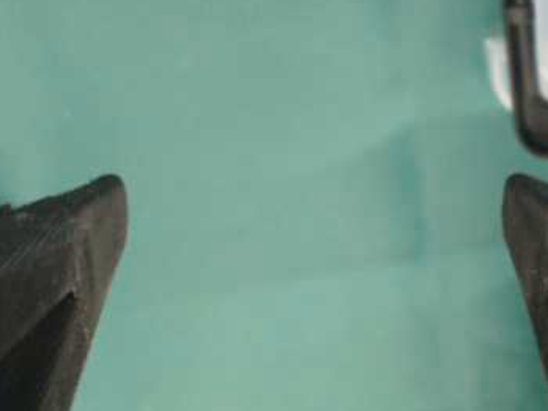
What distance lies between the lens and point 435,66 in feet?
1.335

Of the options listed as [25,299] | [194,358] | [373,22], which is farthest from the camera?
[194,358]

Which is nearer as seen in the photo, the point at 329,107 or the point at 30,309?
the point at 30,309

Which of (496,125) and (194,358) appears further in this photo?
(194,358)

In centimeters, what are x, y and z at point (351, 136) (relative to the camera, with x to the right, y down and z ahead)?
(3.2, -2.9, 41.6)

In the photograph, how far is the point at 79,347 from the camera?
0.508 ft

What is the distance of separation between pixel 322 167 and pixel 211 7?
81mm

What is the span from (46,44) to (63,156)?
4.7cm

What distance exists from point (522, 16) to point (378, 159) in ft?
0.426

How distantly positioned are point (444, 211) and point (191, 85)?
121mm

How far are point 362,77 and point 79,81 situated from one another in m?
0.115

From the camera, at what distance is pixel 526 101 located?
0.311 metres

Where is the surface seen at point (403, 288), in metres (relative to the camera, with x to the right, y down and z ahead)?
(0.057, 0.037, 0.443)

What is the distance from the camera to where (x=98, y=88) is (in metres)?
0.406

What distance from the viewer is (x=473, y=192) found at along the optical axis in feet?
1.402

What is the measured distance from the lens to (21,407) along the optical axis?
0.137 meters

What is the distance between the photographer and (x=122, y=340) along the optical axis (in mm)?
448

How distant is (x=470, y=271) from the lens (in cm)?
44.1

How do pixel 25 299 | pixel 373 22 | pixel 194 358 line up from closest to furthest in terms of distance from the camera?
1. pixel 25 299
2. pixel 373 22
3. pixel 194 358

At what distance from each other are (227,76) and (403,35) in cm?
7.3

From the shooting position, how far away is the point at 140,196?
1.389 feet

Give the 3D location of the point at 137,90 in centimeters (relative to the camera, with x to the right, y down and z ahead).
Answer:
(-5.5, -4.7, 40.7)

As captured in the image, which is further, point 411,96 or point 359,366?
point 359,366
